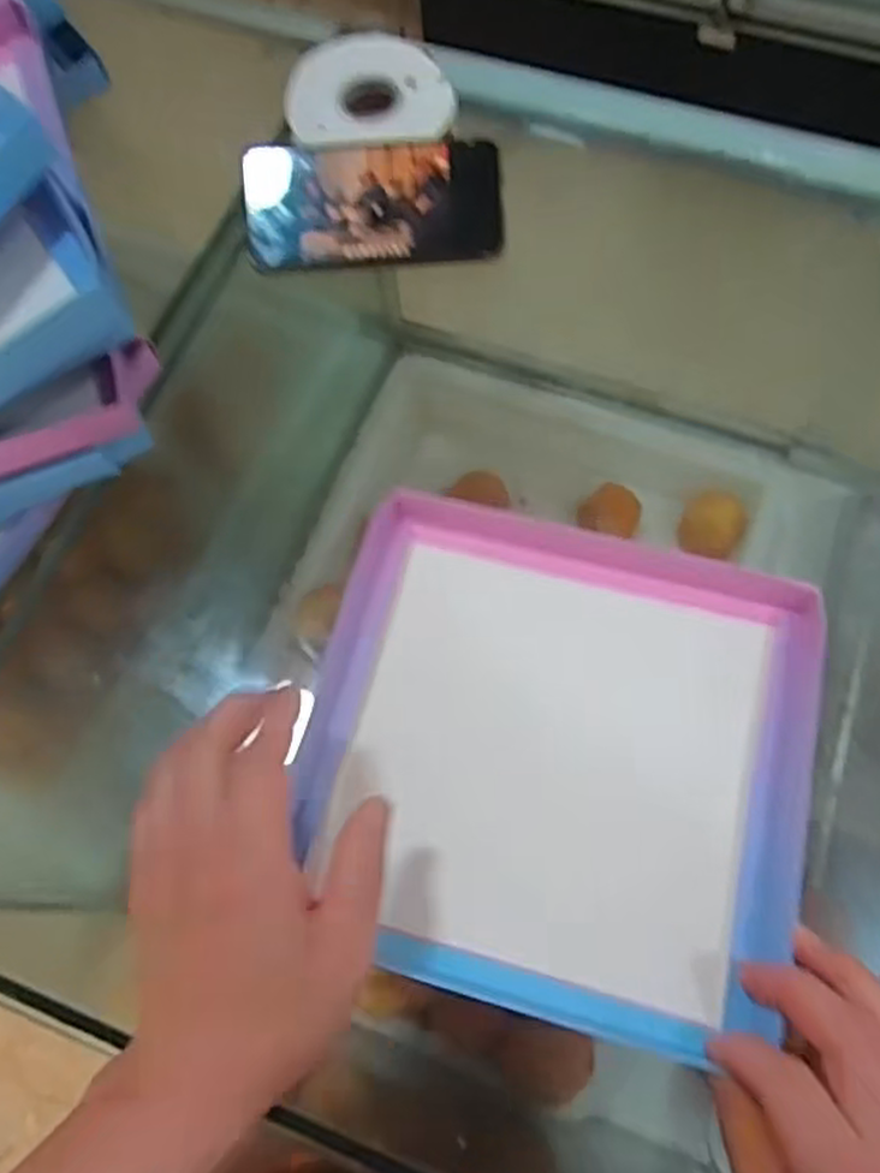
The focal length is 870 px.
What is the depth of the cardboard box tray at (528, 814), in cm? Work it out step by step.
Edge pixels: (301, 741), (805, 862)
Real size across the line of sight ≈ 25.1 cm
Size in the image = √((805 - 301)² + (862 - 741)²) = 518 px
Distance from the camera = focal length · real size / size in the image = 870 · 25.1 / 518 = 42.2 cm
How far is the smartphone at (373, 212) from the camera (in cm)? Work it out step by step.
Edge pixels: (244, 209), (502, 197)
Real size across the line of sight ≈ 16.1 cm
Size in the image = √((502 - 244)² + (209 - 197)²) = 258 px
Distance from the camera = focal length · real size / size in the image = 870 · 16.1 / 258 = 54.3 cm
